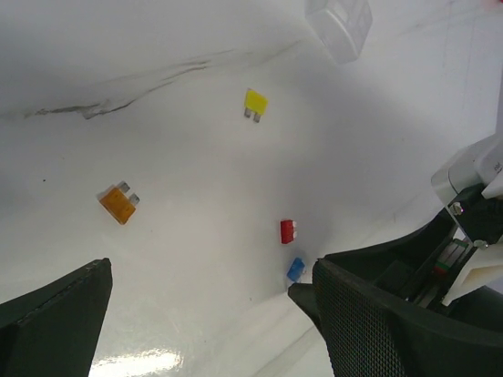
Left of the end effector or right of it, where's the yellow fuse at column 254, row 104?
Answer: The answer is right.
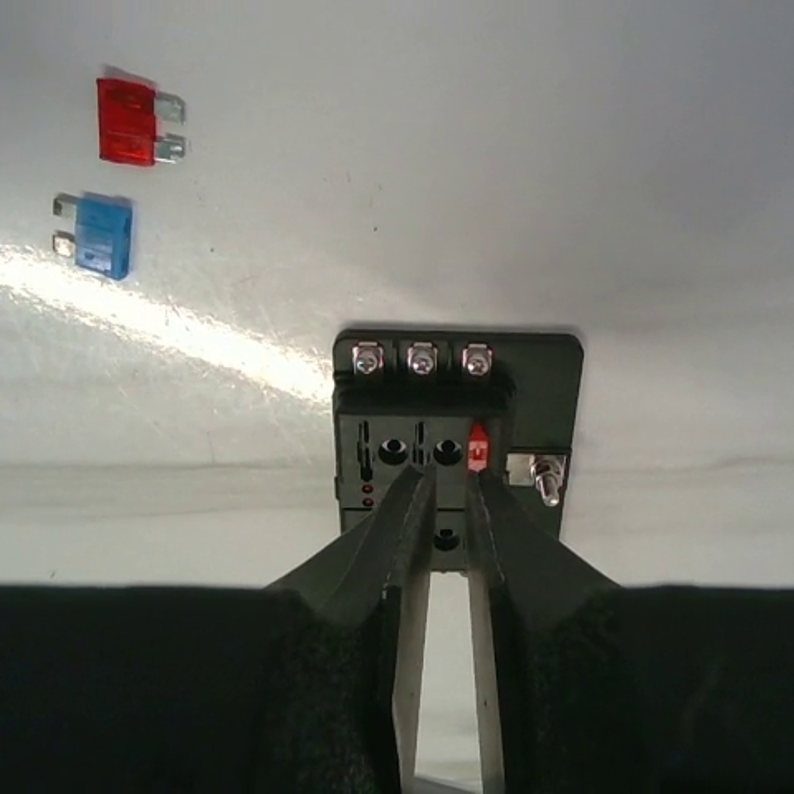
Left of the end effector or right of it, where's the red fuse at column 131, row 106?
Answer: The answer is left.
